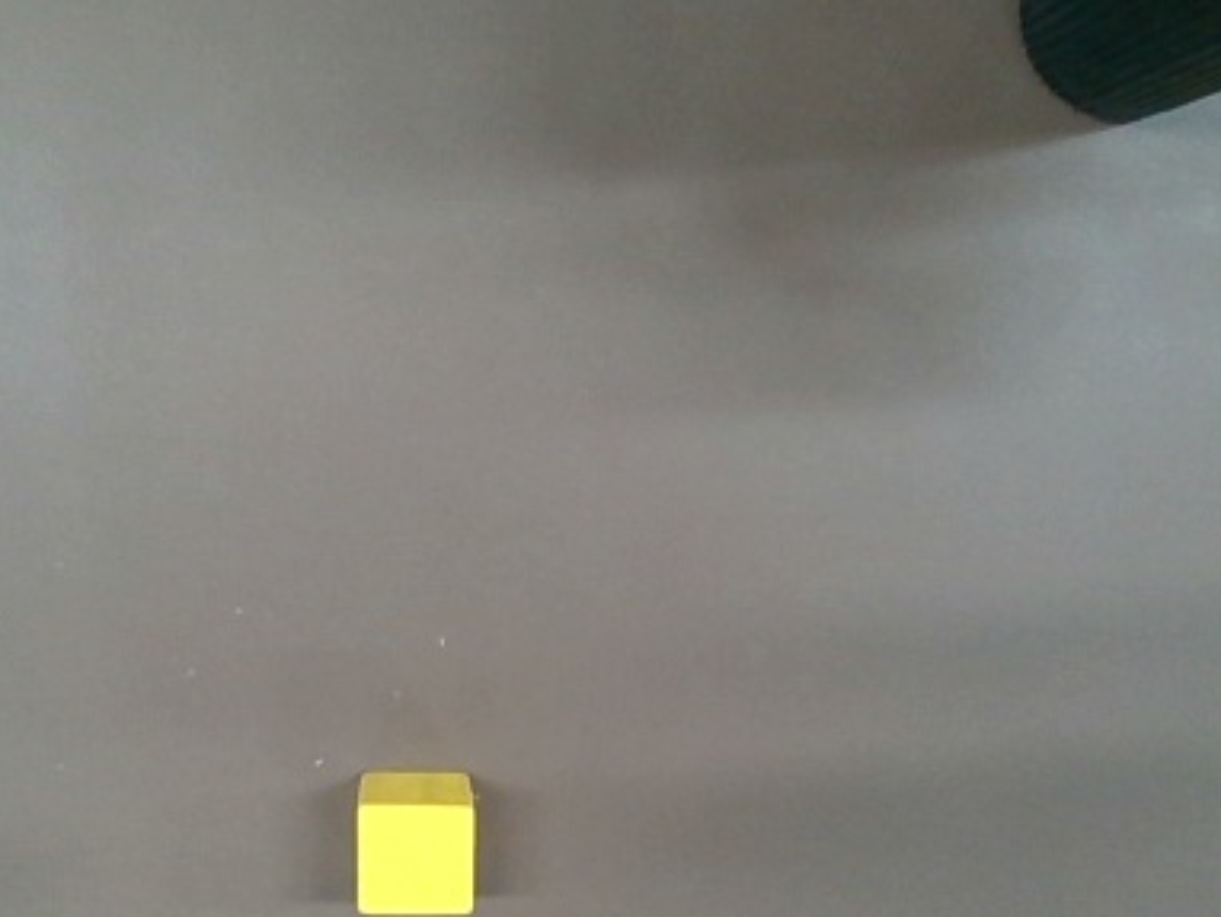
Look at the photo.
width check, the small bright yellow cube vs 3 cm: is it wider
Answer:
Yes.
